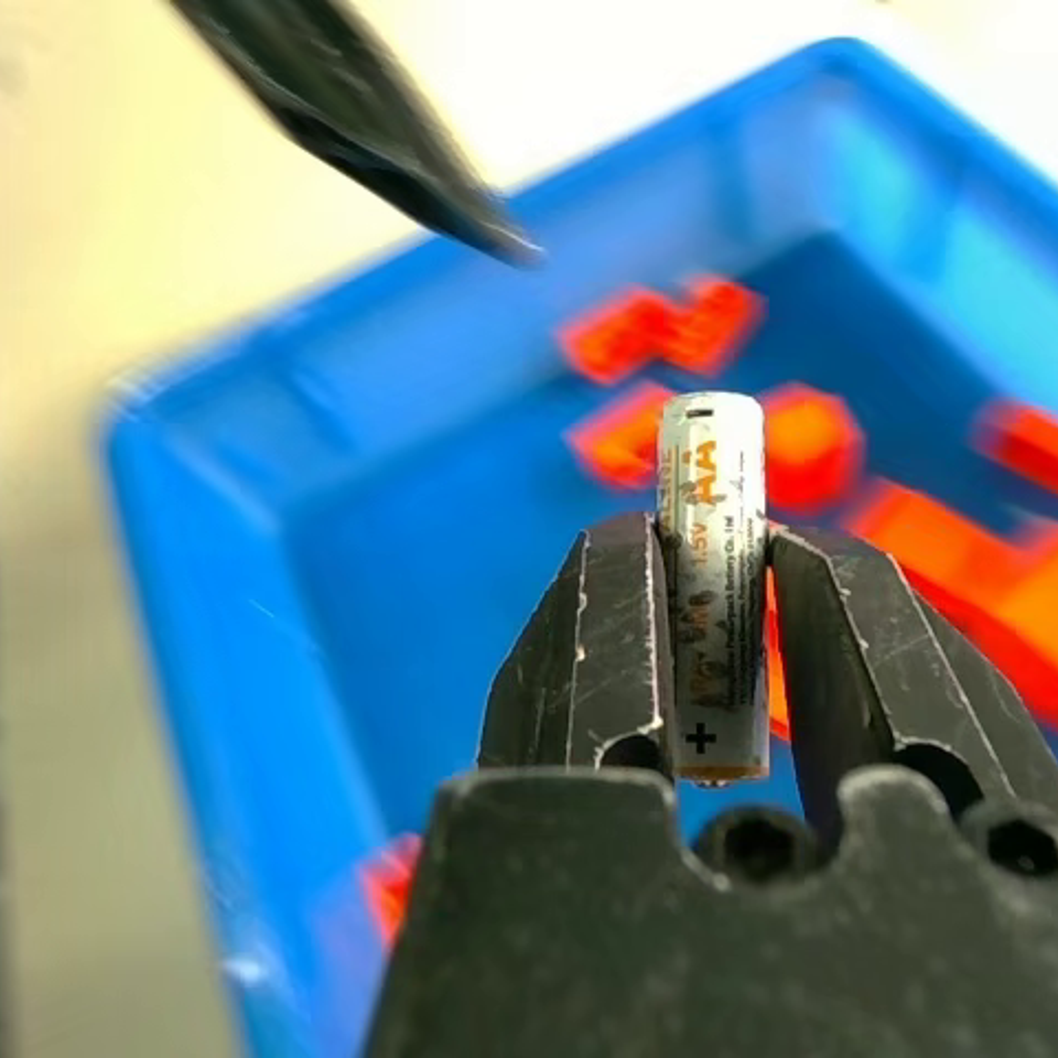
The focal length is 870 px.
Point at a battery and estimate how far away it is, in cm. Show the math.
Pixel: (710, 430)
Opposite edges: (710, 393), (714, 781)
Span in pixels = √((714 - 710)² + (781 - 393)²) = 388 px
Physical span ≈ 4.7 cm
Depth = focal length × physical span / span in pixels = 870 × 4.7 / 388 = 10.5 cm
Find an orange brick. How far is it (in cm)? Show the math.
Pixel: (812, 430)
Opposite edges: (811, 390), (817, 513)
Span in pixels = √((817 - 811)² + (513 - 390)²) = 123 px
Physical span ≈ 3.2 cm
Depth = focal length × physical span / span in pixels = 870 × 3.2 / 123 = 22.6 cm
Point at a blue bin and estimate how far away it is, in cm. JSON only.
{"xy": [351, 494], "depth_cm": 27.2}
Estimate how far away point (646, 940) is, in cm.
4.8
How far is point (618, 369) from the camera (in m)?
0.27
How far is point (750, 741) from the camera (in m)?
0.11
